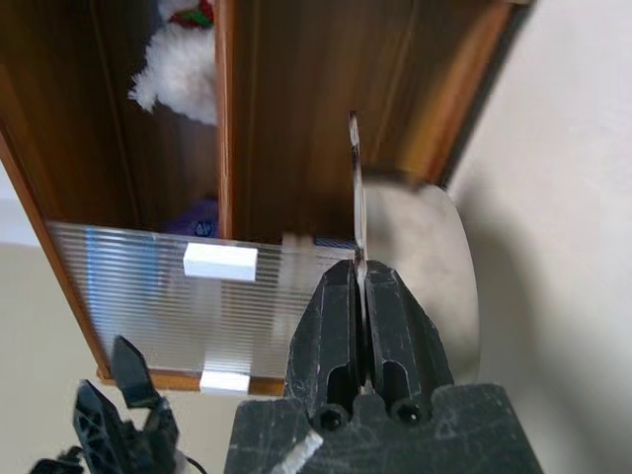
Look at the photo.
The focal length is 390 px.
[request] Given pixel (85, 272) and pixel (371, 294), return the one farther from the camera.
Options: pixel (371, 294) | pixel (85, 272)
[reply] pixel (85, 272)
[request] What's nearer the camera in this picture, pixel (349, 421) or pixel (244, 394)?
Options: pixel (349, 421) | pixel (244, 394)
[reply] pixel (349, 421)
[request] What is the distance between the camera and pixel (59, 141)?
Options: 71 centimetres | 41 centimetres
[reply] 41 centimetres
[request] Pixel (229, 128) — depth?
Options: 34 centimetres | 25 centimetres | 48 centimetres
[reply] 34 centimetres
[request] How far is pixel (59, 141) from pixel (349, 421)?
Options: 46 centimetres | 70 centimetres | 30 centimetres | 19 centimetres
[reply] 46 centimetres
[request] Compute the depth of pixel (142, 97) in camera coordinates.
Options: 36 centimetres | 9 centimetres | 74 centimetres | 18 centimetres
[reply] 36 centimetres
